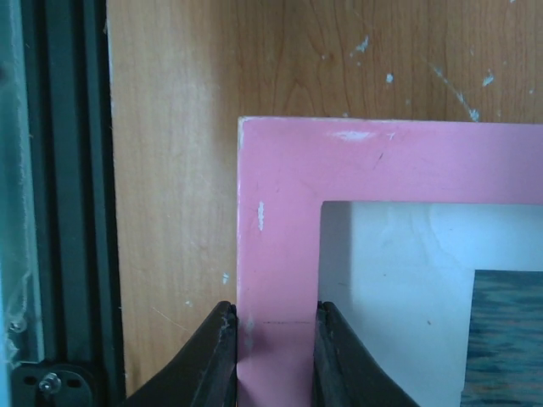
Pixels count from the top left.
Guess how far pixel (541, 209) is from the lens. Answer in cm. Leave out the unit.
8.9
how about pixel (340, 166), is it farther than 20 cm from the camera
No
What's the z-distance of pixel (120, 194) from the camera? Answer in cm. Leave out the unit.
23.2
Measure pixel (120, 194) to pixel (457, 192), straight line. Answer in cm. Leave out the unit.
21.6
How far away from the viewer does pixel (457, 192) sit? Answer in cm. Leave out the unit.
7.7
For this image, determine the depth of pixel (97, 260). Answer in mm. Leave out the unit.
236
